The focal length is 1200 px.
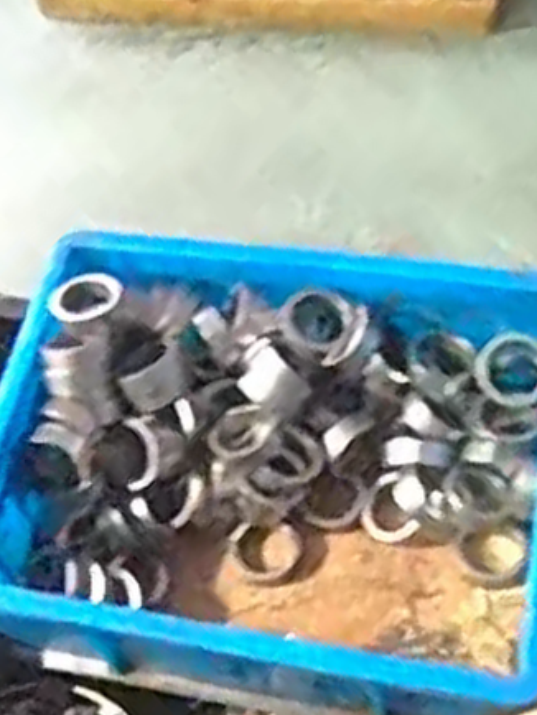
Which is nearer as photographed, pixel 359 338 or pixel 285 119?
pixel 359 338

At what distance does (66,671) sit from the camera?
2.486 feet

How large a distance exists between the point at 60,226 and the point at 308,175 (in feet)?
2.030

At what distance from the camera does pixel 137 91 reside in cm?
210.2

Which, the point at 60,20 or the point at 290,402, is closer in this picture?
the point at 290,402

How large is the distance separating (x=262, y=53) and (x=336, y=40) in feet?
0.439

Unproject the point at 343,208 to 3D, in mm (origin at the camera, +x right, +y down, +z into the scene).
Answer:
(127, -255, 2049)

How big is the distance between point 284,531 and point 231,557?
4.3 centimetres

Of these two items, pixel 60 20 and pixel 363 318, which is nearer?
pixel 363 318

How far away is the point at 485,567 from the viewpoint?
754 millimetres

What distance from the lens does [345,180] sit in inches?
80.15

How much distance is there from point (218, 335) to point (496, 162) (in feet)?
4.036

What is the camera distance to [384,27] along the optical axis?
197.7 cm

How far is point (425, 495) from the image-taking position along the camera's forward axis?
741 millimetres

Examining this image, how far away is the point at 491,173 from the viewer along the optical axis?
1.886 m

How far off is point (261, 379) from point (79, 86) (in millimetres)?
1506

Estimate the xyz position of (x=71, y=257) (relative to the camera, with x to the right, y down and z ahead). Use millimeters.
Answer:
(-131, -66, 790)

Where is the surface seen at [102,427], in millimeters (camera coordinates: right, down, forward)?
(-105, 44, 750)

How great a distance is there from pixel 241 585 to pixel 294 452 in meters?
0.093

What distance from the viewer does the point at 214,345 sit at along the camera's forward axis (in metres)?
0.762

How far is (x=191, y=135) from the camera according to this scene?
6.921 feet
